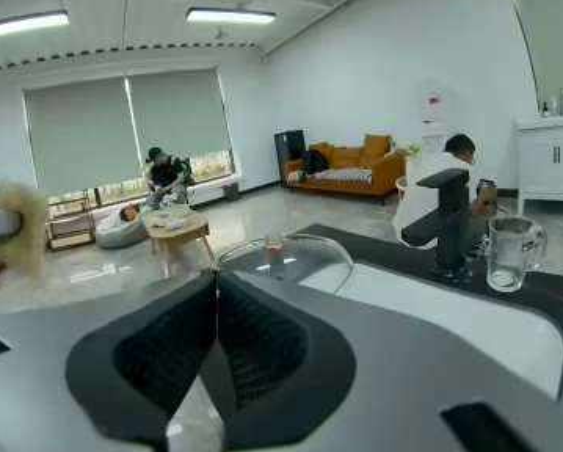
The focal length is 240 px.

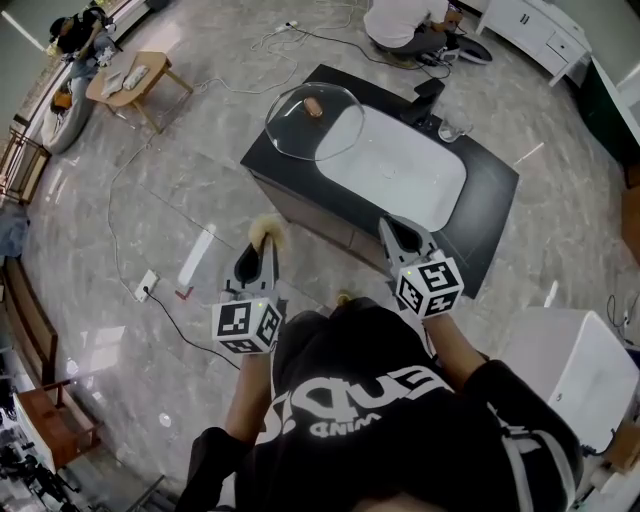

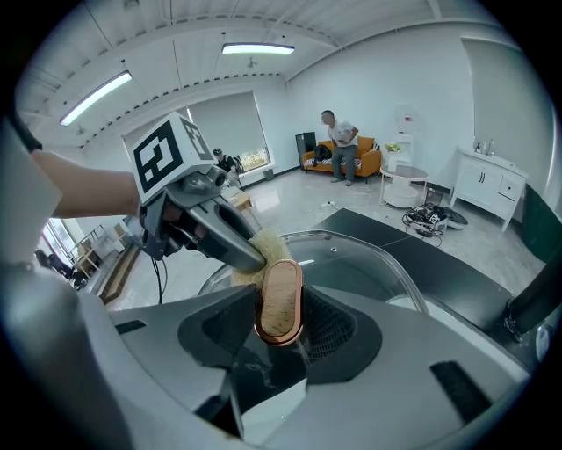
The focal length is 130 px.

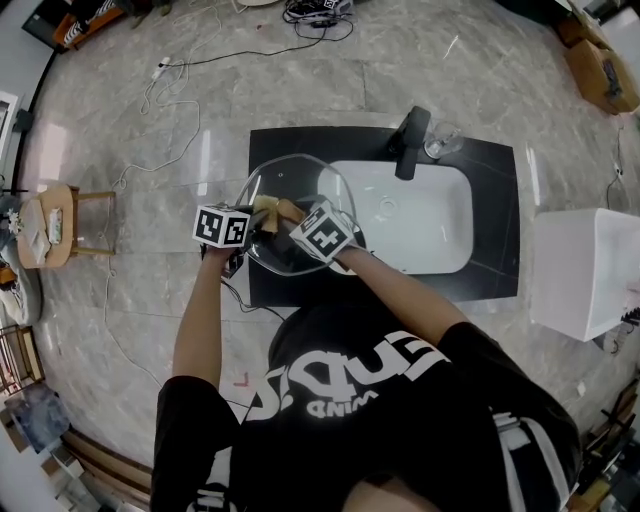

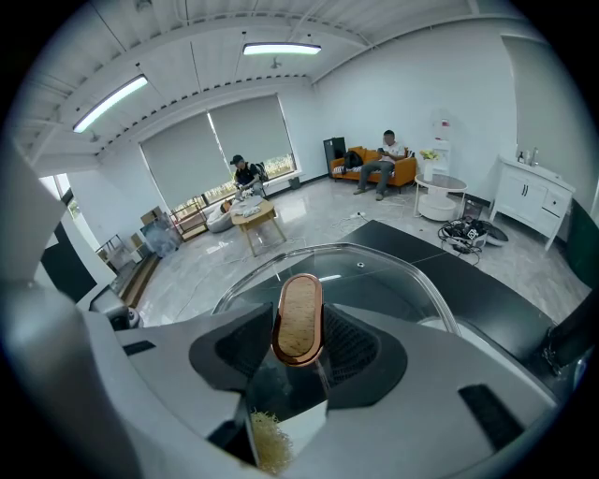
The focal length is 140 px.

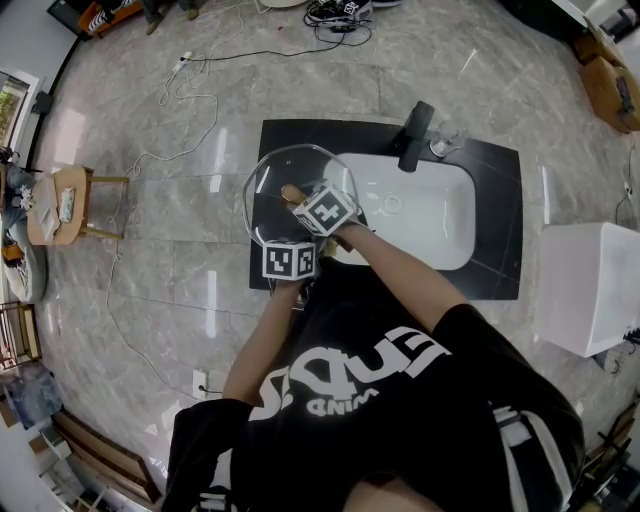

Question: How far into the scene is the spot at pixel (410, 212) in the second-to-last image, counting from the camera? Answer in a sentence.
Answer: The picture puts the spot at pixel (410, 212) in the second-to-last image at a depth of 1.49 metres.

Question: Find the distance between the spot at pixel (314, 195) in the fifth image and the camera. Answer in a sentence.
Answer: The depth of the spot at pixel (314, 195) in the fifth image is 2.78 metres.

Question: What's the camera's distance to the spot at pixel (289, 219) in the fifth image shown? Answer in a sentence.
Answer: The spot at pixel (289, 219) in the fifth image shown lies at roughly 2.16 metres from the camera.

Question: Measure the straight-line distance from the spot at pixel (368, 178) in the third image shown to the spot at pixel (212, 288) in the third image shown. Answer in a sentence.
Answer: The straight-line distance between the spot at pixel (368, 178) in the third image shown and the spot at pixel (212, 288) in the third image shown is 2.84 metres.

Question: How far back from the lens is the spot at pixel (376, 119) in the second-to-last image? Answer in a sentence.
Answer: The spot at pixel (376, 119) in the second-to-last image sits 2.02 metres from the camera.

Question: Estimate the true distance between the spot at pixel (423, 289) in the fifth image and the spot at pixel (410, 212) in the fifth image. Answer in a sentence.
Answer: The 3D distance between the spot at pixel (423, 289) in the fifth image and the spot at pixel (410, 212) in the fifth image comes to 1.86 metres.

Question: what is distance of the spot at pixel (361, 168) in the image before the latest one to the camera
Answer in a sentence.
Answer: Along the camera's viewing axis, the spot at pixel (361, 168) in the image before the latest one is 2.16 metres out.

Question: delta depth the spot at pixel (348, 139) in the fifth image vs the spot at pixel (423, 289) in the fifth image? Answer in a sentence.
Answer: The distance from the camera to the spot at pixel (348, 139) in the fifth image exceeds that to the spot at pixel (423, 289) in the fifth image by 2.70 metres.

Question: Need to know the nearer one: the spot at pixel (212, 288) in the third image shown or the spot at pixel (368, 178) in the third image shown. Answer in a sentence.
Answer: Depth-wise, of the spot at pixel (212, 288) in the third image shown and the spot at pixel (368, 178) in the third image shown, the nearer is the spot at pixel (212, 288) in the third image shown.

